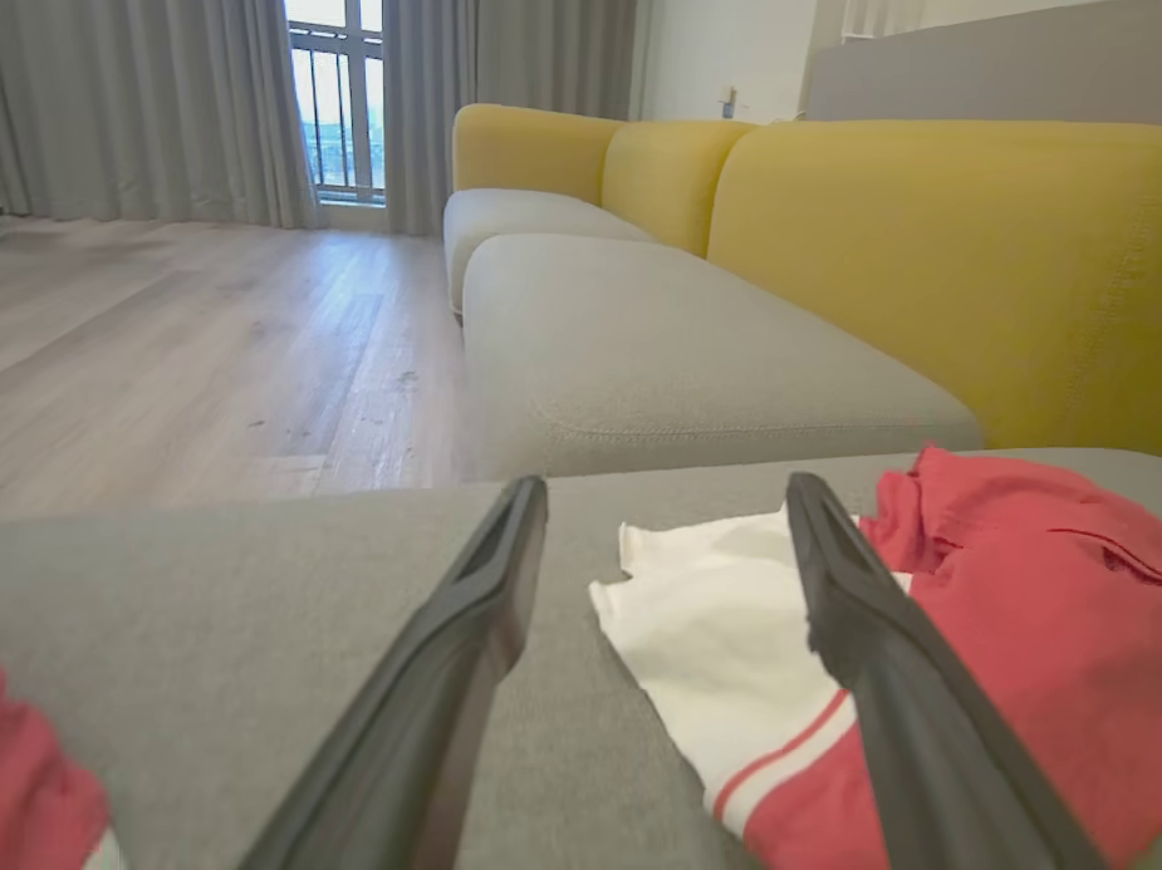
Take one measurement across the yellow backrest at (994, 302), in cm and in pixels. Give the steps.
True size ≈ 41.4 cm
Endpoints: (985, 433), (1008, 123)
Size in pixels = √((1008 - 985)² + (433 - 123)²) = 311 px
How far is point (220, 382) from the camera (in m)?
1.330
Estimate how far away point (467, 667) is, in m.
0.070
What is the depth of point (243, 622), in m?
0.247
